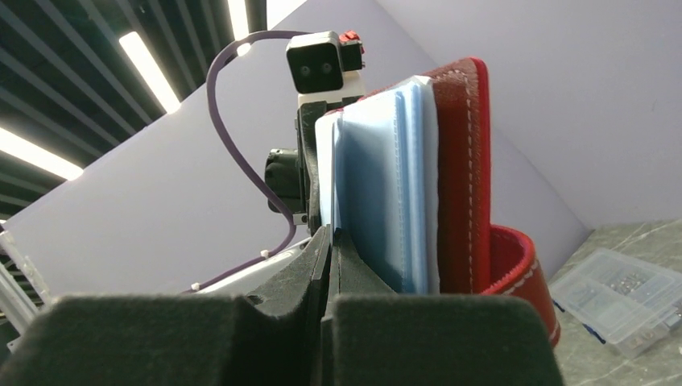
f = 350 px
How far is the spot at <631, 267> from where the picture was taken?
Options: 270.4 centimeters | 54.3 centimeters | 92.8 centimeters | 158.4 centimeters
54.3 centimeters

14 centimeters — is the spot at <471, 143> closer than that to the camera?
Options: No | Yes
Yes

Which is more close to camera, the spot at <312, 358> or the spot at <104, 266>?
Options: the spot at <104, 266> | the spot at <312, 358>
the spot at <312, 358>

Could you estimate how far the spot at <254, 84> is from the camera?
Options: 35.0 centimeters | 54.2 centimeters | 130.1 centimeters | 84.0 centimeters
84.0 centimeters

